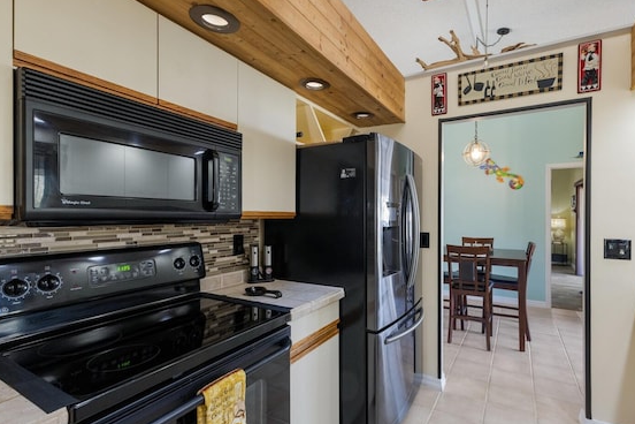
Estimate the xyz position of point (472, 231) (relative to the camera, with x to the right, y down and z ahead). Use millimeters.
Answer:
(2453, 303, 5161)

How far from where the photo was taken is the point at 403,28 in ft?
10.1

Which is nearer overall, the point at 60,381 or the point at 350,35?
the point at 60,381

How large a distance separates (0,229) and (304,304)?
111 centimetres

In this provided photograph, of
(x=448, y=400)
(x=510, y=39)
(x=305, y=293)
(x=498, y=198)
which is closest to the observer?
(x=305, y=293)

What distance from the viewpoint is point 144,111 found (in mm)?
1245

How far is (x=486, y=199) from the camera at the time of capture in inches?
199

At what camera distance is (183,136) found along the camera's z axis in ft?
4.50

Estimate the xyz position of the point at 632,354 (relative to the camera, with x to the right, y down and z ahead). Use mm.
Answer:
(1839, 829, 1828)

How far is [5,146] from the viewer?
3.13 feet

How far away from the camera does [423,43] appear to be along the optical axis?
3306mm

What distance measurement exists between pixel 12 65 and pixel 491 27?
341 centimetres

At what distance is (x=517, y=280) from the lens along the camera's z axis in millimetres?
3539

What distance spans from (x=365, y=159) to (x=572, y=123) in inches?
173

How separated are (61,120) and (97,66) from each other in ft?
0.74

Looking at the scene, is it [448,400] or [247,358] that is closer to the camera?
[247,358]

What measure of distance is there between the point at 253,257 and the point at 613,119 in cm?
227

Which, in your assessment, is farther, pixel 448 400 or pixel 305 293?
pixel 448 400

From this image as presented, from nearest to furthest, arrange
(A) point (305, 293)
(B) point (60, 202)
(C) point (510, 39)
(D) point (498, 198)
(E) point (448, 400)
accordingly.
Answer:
(B) point (60, 202)
(A) point (305, 293)
(E) point (448, 400)
(C) point (510, 39)
(D) point (498, 198)

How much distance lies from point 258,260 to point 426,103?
1.70 m

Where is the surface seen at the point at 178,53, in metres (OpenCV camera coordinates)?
(-0.54, -0.62, 1.38)

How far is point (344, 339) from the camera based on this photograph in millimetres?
1826

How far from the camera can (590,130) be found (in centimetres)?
195
